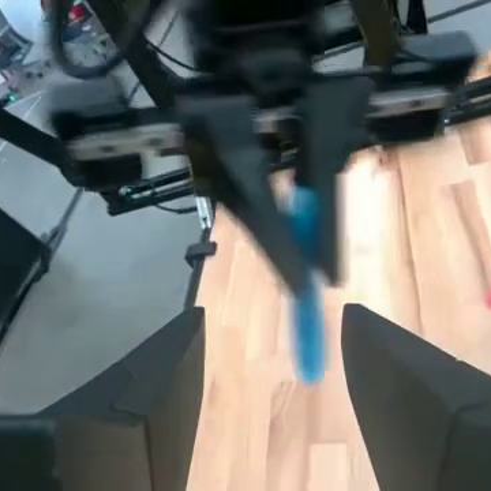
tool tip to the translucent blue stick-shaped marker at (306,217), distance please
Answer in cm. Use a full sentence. The Euclidean distance from the gripper fingertips to the translucent blue stick-shaped marker at (306,217) is 7.5 cm.
